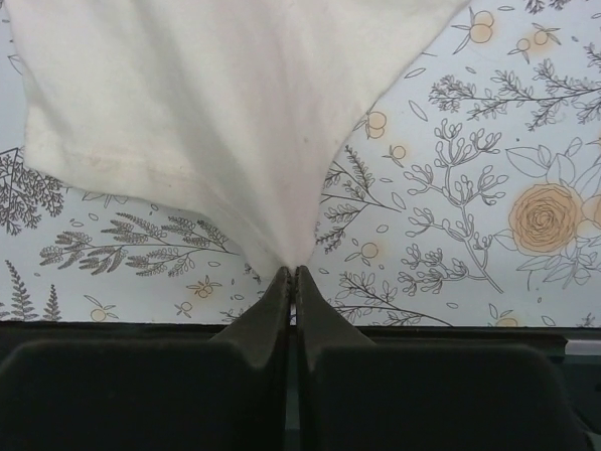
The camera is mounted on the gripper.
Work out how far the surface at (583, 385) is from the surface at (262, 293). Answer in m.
0.196 m
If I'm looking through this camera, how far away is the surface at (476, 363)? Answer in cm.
3.3 cm
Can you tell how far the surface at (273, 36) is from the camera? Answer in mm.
186 mm
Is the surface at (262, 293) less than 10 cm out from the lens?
nope
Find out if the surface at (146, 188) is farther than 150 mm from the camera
yep
